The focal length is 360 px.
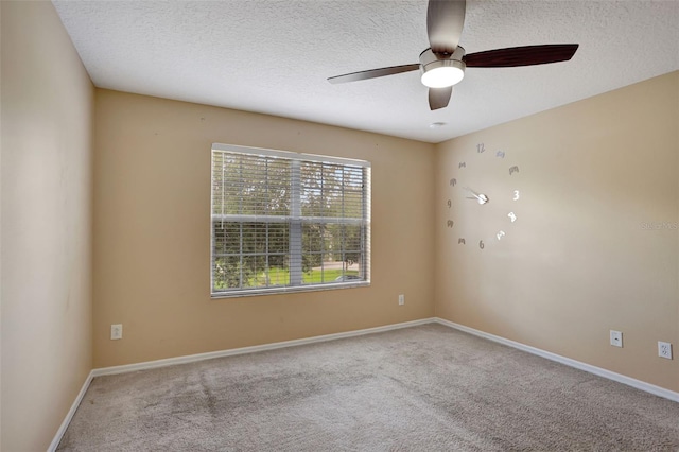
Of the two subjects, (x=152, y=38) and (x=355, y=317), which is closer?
(x=152, y=38)

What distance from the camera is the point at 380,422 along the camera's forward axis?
7.39 ft

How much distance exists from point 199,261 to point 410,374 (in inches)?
83.9

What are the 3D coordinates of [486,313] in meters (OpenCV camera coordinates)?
(1.67, 1.00, 4.07)

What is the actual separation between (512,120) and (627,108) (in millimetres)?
1031

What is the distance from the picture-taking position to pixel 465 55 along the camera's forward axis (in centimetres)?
185

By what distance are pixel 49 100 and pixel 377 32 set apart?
1.84m

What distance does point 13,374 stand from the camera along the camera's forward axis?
145cm

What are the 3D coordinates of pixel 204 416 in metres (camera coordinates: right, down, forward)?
(-0.87, 1.23, 2.31)

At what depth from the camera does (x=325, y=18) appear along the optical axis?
6.62ft

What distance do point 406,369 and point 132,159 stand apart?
3.00 m

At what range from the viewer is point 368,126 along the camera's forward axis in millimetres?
4090

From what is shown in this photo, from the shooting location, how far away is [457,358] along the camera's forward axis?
134 inches

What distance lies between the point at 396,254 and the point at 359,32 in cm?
285

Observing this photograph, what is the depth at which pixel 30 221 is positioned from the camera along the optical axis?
64.4 inches

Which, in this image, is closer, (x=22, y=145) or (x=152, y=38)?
(x=22, y=145)

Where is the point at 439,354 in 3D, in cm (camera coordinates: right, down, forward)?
(98, 125, 348)

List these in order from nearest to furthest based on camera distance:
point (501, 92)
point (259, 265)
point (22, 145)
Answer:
1. point (22, 145)
2. point (501, 92)
3. point (259, 265)

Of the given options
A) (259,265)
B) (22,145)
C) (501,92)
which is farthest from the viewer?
(259,265)

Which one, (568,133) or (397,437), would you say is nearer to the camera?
(397,437)

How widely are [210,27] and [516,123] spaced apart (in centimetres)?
308

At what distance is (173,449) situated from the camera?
6.48 feet

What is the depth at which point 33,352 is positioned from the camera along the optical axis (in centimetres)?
167
